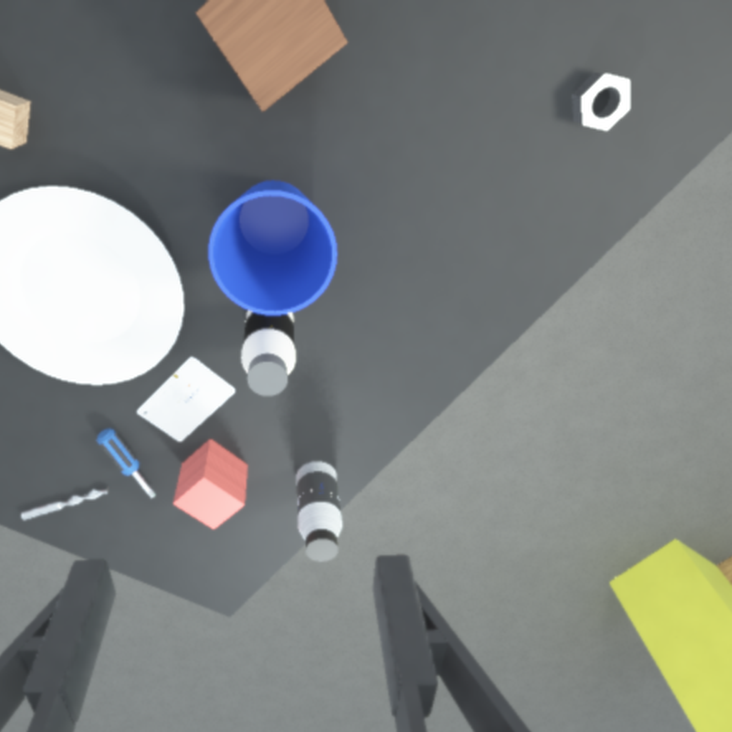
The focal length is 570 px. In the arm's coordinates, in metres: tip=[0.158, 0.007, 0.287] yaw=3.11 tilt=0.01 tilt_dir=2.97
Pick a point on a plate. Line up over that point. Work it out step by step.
Plate: pixel (75, 285)
Where the gripper would land: (269, 195)
Offset right in the picture ≈ -0.166 m
Offset up in the picture ≈ -0.091 m
Picture right, in the arm's axes = (cos(yaw), sin(yaw)) = (cos(3.11), sin(3.11)) = (-1.000, 0.032)
Picture up, in the arm's axes = (-sin(yaw), cos(yaw)) = (-0.032, -1.000)
Move = offset right * picture right + offset up * picture up = -0.166 * (-1.000, 0.032) + (-0.091) * (-0.032, -1.000) = (0.169, 0.086) m
Target = tip + move = (0.158, 0.007) + (0.169, 0.086) = (0.327, 0.093) m
Length of the move = sqrt(0.169^2 + 0.086^2) = 0.190 m
Lined up already (within 0.02 m)? 0.190 >= 0.02, so no
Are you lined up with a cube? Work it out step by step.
Cube: pixel (271, 42)
Where the gripper would land: (269, 195)
Offset right in the picture ≈ 0.003 m
Offset up in the picture ≈ 0.083 m
Picture right, in the arm's axes = (cos(yaw), sin(yaw)) = (cos(3.11), sin(3.11)) = (-1.000, 0.032)
Picture up, in the arm's axes = (-sin(yaw), cos(yaw)) = (-0.032, -1.000)
Move = offset right * picture right + offset up * picture up = 0.003 * (-1.000, 0.032) + 0.083 * (-0.032, -1.000) = (-0.006, -0.083) m
Target = tip + move = (0.158, 0.007) + (-0.006, -0.083) = (0.152, -0.076) m
Length of the move = sqrt((-0.006)^2 + (-0.083)^2) = 0.083 m
Lined up (within 0.02 m)? 0.083 >= 0.02, so no
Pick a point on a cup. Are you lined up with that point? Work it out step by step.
Cup: pixel (273, 250)
Where the gripper would land: (269, 195)
Offset right in the picture ≈ 0.001 m
Offset up in the picture ≈ -0.063 m
Picture right, in the arm's axes = (cos(yaw), sin(yaw)) = (cos(3.11), sin(3.11)) = (-1.000, 0.032)
Picture up, in the arm's axes = (-sin(yaw), cos(yaw)) = (-0.032, -1.000)
Move = offset right * picture right + offset up * picture up = 0.001 * (-1.000, 0.032) + (-0.063) * (-0.032, -1.000) = (0.001, 0.063) m
Target = tip + move = (0.158, 0.007) + (0.001, 0.063) = (0.159, 0.070) m
Length of the move = sqrt(0.001^2 + 0.063^2) = 0.063 m
Lined up (within 0.02 m)? 0.063 >= 0.02, so no
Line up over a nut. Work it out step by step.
Nut: pixel (612, 108)
Where the gripper would land: (269, 195)
Offset right in the picture ≈ 0.247 m
Offset up in the picture ≈ 0.041 m
Picture right, in the arm's axes = (cos(yaw), sin(yaw)) = (cos(3.11), sin(3.11)) = (-1.000, 0.032)
Picture up, in the arm's axes = (-sin(yaw), cos(yaw)) = (-0.032, -1.000)
Move = offset right * picture right + offset up * picture up = 0.247 * (-1.000, 0.032) + 0.041 * (-0.032, -1.000) = (-0.248, -0.033) m
Target = tip + move = (0.158, 0.007) + (-0.248, -0.033) = (-0.090, -0.026) m
Length of the move = sqrt((-0.248)^2 + (-0.033)^2) = 0.250 m
Lined up already (within 0.02 m)? 0.250 >= 0.02, so no
